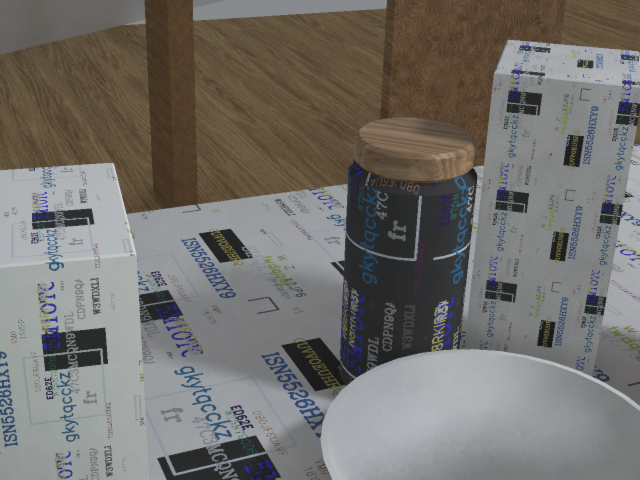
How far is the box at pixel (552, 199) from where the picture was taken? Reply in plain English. It's about 49.1 cm away.
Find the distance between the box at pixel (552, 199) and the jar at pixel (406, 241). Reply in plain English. Roughly 7.7 cm in a straight line.
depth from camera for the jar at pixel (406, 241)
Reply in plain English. Estimated at 49.0 cm.
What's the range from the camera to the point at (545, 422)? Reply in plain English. About 50.4 cm from the camera.
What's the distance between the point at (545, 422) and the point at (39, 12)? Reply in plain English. About 399.9 cm, straight-line.
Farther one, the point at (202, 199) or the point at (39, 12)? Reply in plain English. It would be the point at (39, 12).
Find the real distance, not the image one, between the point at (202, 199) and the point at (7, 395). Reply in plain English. roughly 237.9 cm
